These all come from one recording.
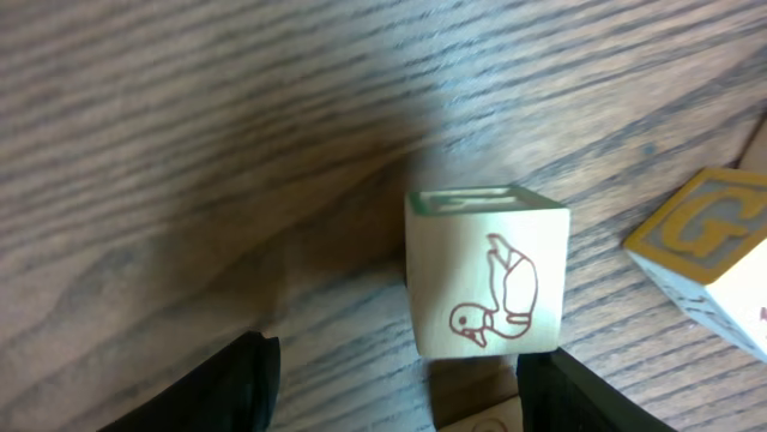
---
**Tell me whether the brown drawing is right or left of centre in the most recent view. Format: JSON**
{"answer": "right"}

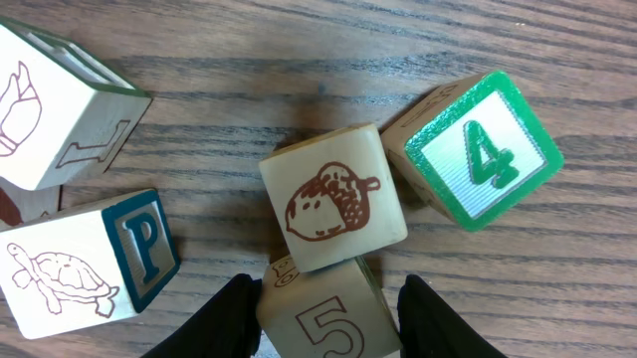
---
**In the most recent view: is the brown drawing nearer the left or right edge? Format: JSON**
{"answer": "left"}

